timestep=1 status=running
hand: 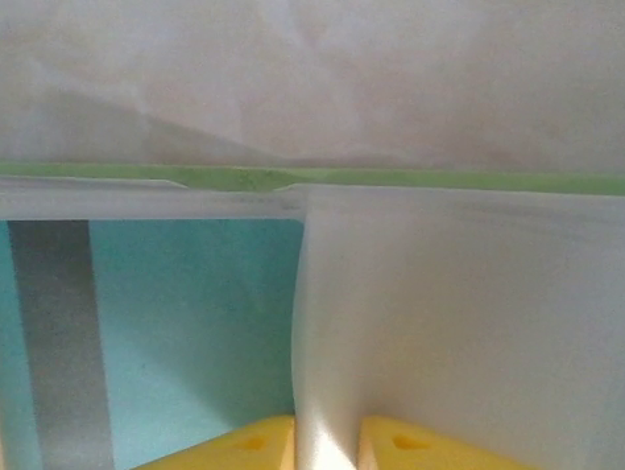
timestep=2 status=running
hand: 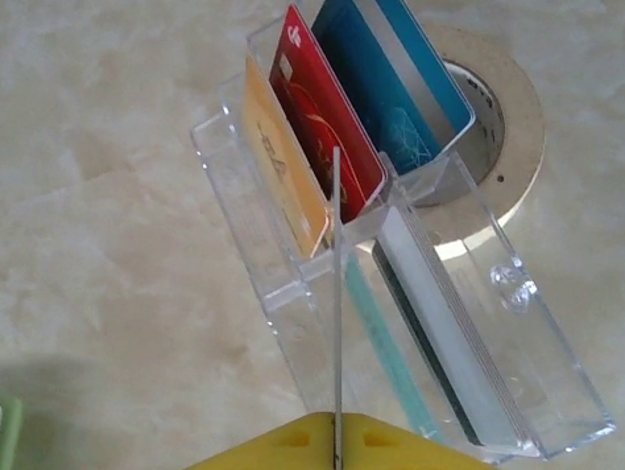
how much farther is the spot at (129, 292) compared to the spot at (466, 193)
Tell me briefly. Something like 100 millimeters.
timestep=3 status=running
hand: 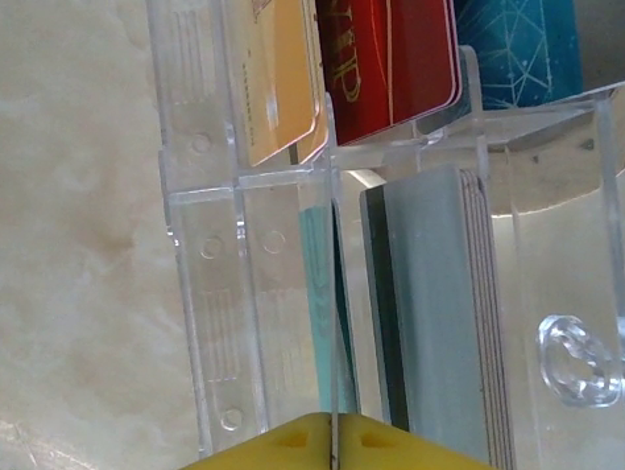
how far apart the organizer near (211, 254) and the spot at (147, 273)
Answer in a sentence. The distance is about 25 millimeters.
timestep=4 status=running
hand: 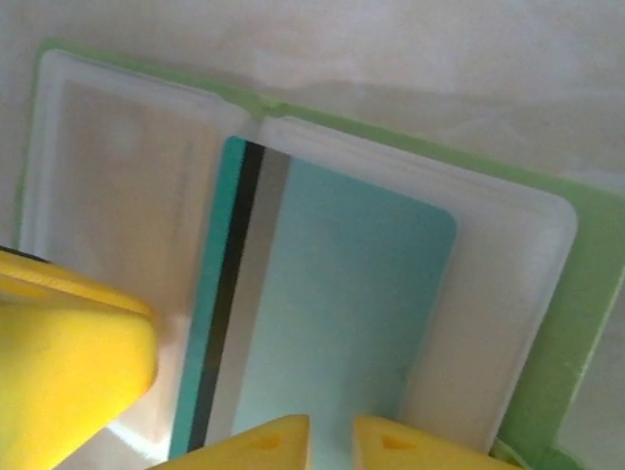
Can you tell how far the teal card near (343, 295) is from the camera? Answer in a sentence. The camera is 100 millimeters from the teal card near (343, 295).
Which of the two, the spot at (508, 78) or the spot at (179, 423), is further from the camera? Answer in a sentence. The spot at (179, 423), it's more distant.
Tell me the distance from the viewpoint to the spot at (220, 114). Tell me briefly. Looks like 124 millimeters.
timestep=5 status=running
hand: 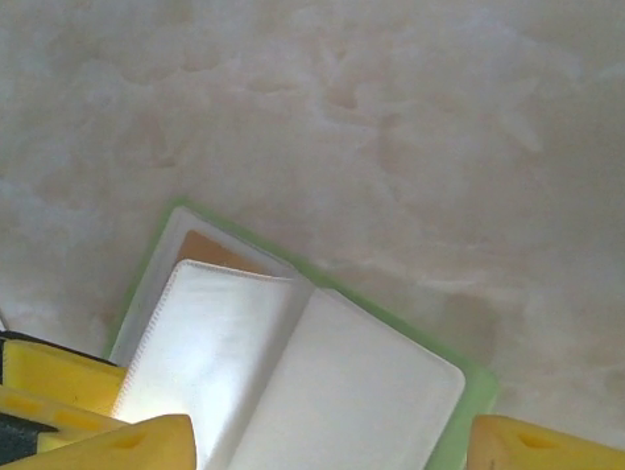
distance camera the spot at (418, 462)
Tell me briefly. 157 millimeters or so.
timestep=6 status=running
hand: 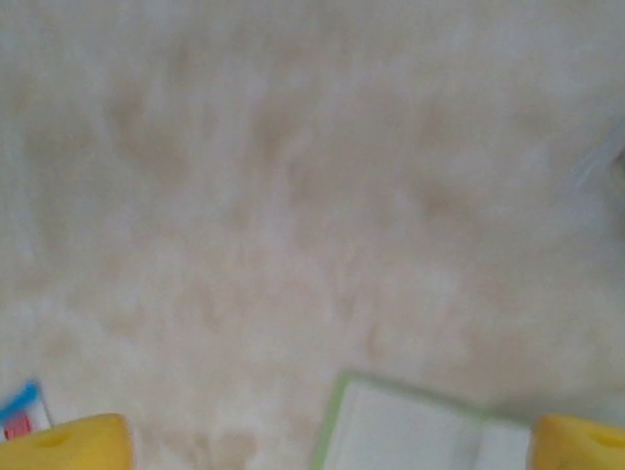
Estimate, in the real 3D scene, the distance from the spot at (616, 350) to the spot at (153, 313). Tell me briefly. Roughly 276 millimeters in a straight line.
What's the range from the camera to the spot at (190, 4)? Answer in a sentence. I'd estimate 448 millimeters.
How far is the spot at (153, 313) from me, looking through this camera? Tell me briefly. Approximately 343 millimeters.
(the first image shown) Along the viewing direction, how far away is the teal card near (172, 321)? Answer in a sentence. That's 88 millimeters.
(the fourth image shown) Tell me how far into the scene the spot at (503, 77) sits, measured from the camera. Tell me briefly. 93 millimeters, roughly.
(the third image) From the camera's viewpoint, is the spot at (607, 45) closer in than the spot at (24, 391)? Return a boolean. true
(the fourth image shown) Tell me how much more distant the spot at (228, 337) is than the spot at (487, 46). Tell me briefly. Looks like 22 millimeters.
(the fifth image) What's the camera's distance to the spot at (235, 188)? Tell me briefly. 219 millimeters, roughly.
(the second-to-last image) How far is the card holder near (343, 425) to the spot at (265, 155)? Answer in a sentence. That's roughly 110 millimeters.
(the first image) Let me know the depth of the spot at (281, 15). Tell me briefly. 84 millimeters from the camera.
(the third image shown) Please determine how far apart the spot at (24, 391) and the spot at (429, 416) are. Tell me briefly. roughly 152 millimeters
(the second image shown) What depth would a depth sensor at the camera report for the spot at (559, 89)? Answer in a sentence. Its depth is about 277 millimeters.
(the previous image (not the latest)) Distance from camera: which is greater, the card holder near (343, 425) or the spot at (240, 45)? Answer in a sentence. It's the spot at (240, 45).
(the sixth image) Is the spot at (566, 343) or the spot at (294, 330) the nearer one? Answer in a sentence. The spot at (566, 343) is closer to the camera.
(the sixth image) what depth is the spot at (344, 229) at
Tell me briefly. Around 332 millimeters.
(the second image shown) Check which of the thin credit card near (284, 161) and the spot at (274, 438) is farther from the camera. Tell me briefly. Probably the thin credit card near (284, 161).
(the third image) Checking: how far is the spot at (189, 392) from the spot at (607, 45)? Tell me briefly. 164 millimeters or so.
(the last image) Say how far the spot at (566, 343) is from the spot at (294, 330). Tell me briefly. Looks like 153 millimeters.
